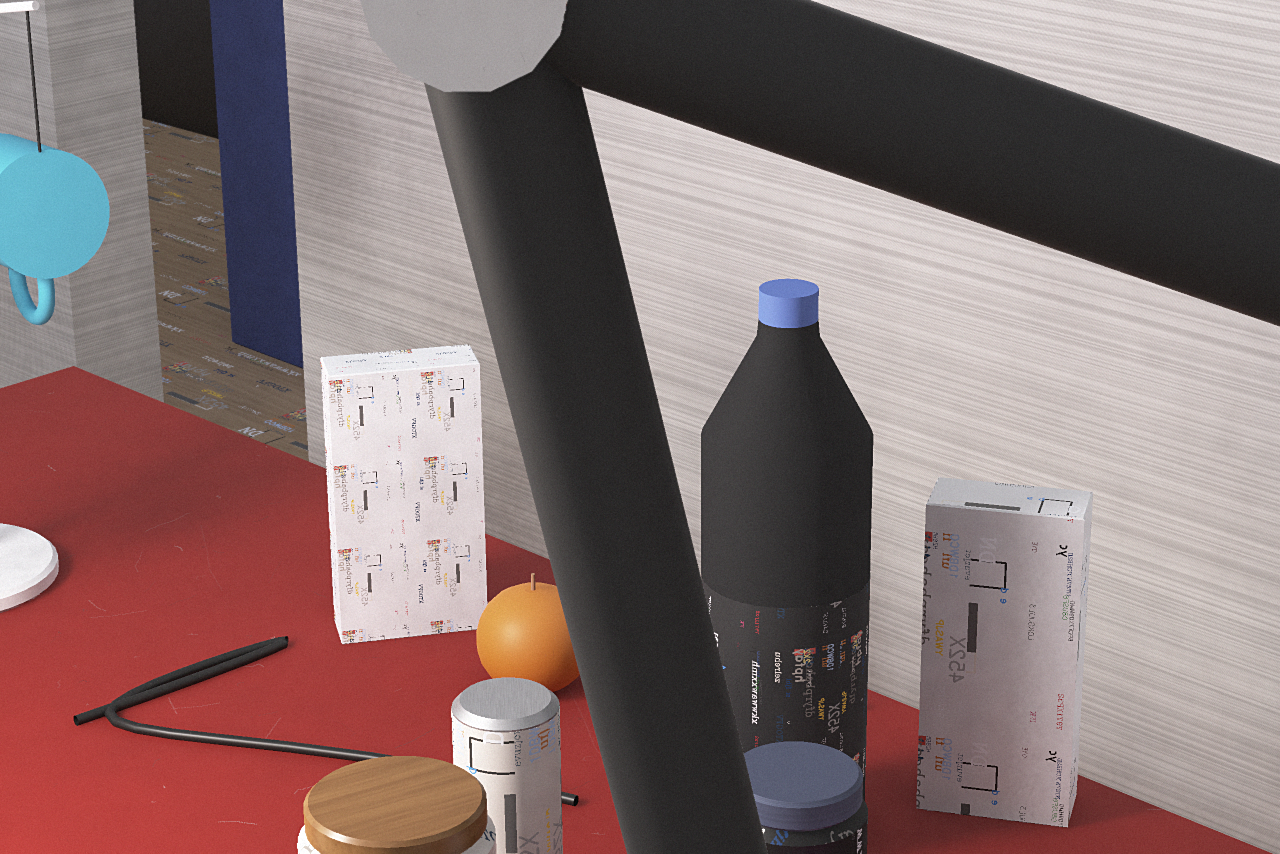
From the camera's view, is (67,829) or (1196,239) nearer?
(1196,239)

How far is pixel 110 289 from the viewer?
333.1cm

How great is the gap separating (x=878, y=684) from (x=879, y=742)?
39.8 cm

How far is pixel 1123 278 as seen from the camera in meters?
1.752

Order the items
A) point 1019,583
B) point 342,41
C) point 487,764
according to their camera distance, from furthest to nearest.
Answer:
point 342,41, point 1019,583, point 487,764

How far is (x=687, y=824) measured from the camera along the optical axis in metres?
0.996

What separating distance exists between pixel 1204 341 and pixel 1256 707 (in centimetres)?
23.9

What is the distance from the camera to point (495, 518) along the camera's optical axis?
2.263 meters

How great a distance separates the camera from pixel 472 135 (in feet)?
2.978

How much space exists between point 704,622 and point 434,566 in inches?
29.80

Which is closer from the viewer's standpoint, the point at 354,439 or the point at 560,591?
the point at 560,591

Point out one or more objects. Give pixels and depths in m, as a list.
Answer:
- box (1003, 650): 1.486 m

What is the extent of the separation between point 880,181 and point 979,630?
60.8 cm

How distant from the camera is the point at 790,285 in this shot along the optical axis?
4.599 feet

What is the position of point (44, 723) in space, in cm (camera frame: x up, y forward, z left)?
(-17.4, 163.8, 34.9)

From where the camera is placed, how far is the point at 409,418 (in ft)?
5.538

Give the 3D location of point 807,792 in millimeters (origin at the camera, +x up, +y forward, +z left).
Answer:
(-165, 1257, -75)

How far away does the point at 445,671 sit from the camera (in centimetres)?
169.7
